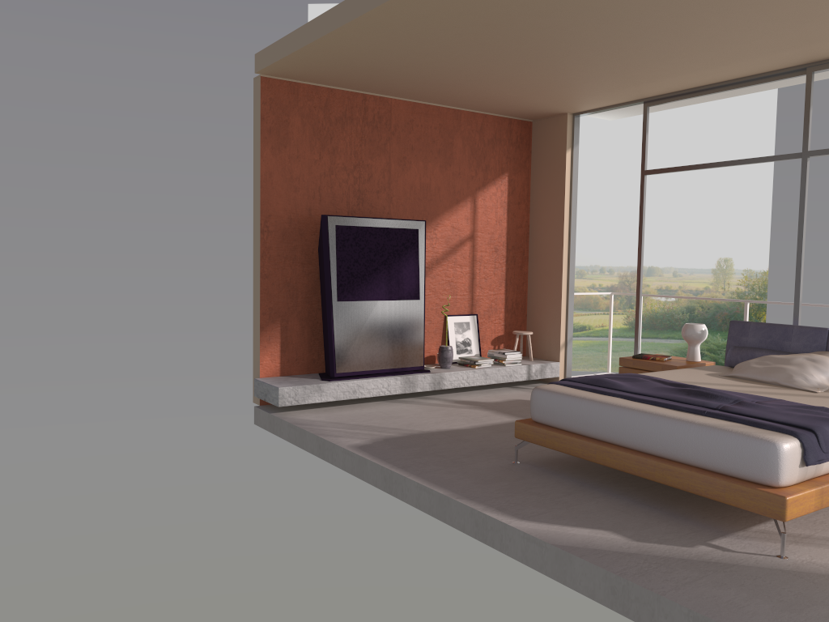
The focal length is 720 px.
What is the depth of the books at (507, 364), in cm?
823.5
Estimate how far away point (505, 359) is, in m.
8.217
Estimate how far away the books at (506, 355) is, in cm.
822.8
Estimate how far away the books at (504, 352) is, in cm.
823.1
